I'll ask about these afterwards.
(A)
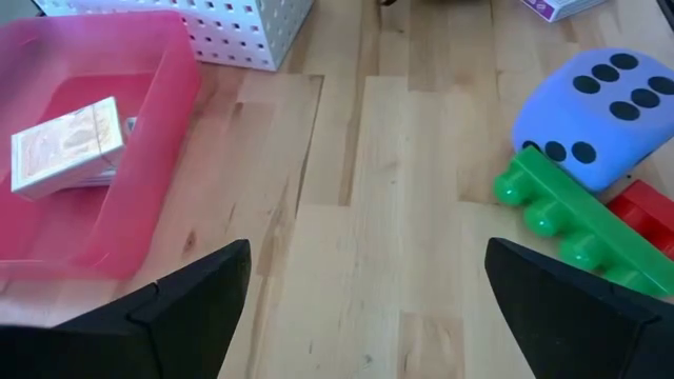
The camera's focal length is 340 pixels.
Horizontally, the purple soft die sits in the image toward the right.
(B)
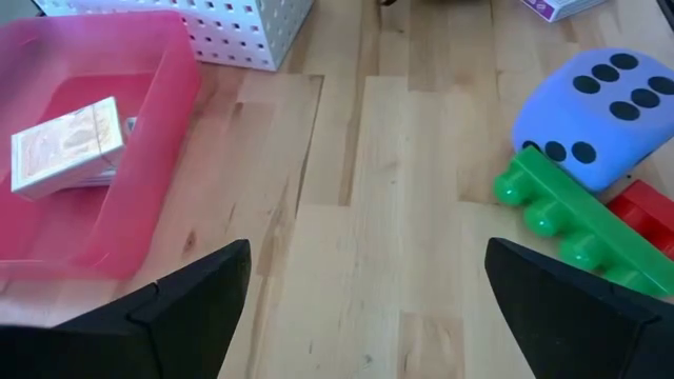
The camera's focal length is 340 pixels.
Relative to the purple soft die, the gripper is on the left.
